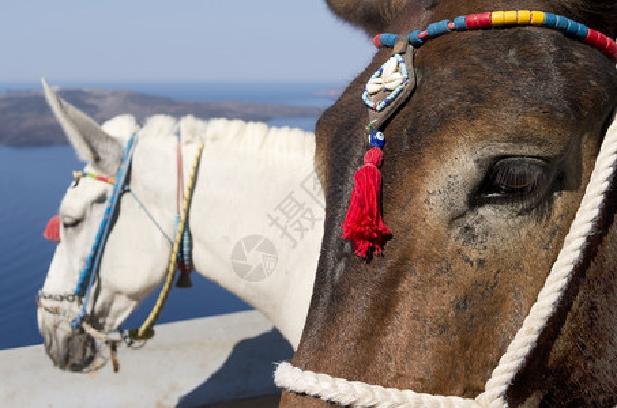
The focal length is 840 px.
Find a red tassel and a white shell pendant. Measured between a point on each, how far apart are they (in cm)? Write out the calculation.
Red tassel: at (367, 208), depth ≈ 87.7 cm
White shell pendant: at (386, 83), depth ≈ 91.4 cm
Difference in the image plane ≈ 13.9 cm
Depth difference = 91.4 - 87.7 = 3.7 cm
Straight-line distance = √(difference in the image plane² + depth difference²) = √(13.9² + 3.7²) = 14.4 cm
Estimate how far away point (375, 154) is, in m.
0.888
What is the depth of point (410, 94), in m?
0.904
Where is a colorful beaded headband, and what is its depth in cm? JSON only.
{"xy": [507, 21], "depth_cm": 89.6}
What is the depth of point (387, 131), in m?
0.903
